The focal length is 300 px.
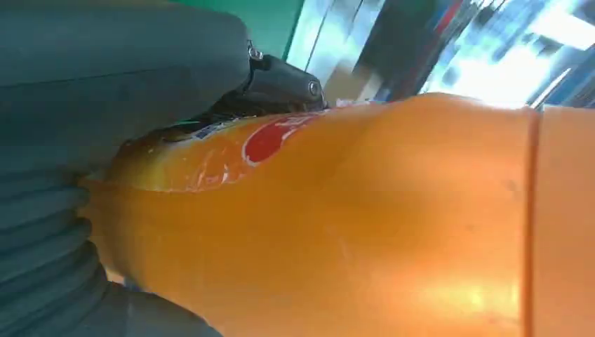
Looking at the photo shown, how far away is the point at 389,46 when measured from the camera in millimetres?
1741

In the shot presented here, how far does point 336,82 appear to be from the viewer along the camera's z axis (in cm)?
107.1

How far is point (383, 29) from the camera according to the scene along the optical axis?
170.8 cm

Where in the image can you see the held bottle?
(365, 225)
